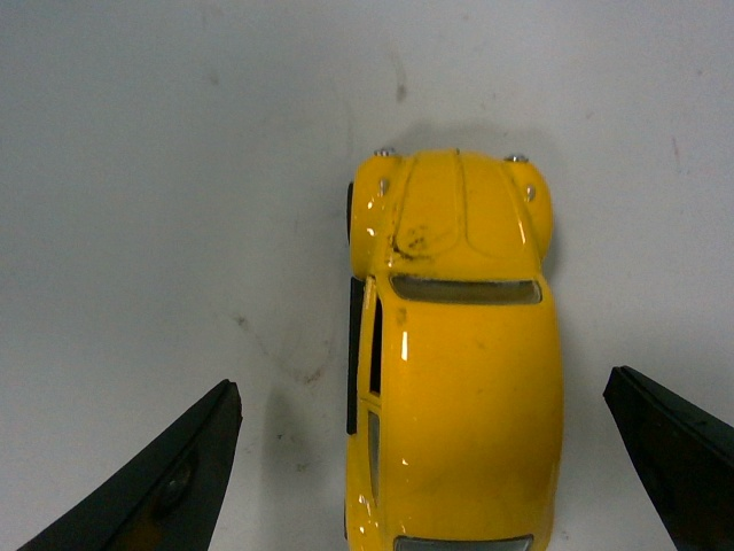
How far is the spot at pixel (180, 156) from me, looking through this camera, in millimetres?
125 millimetres
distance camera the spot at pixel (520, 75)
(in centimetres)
13.8 centimetres
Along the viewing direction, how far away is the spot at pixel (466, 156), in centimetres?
9.9 centimetres
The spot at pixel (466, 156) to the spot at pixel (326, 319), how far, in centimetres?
5.5 centimetres
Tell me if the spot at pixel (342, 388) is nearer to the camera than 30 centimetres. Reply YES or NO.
YES
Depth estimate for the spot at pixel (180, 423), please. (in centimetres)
8.1 centimetres
